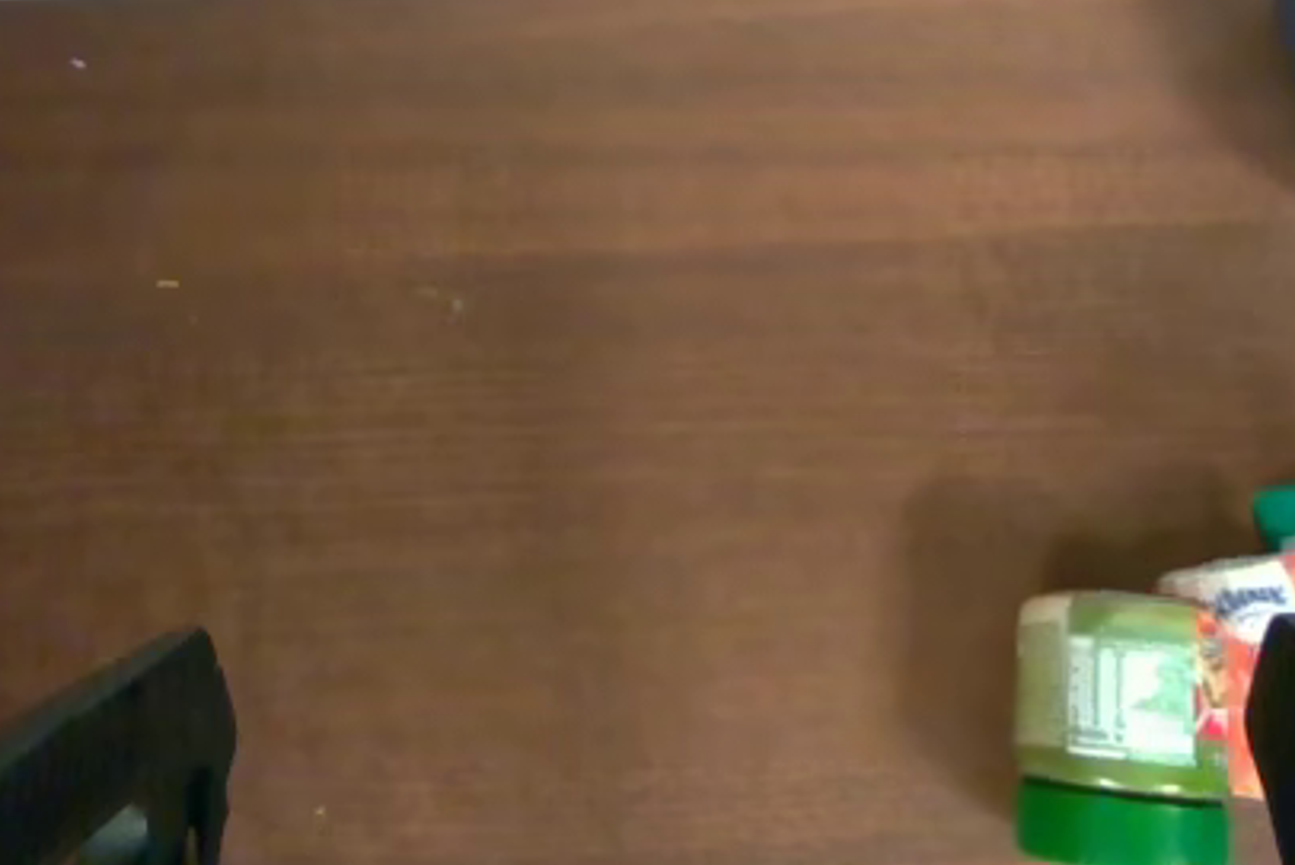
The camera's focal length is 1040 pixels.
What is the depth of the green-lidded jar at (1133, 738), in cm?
31.5
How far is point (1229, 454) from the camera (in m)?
0.413
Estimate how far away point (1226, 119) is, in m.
0.465
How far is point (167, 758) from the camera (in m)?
0.085
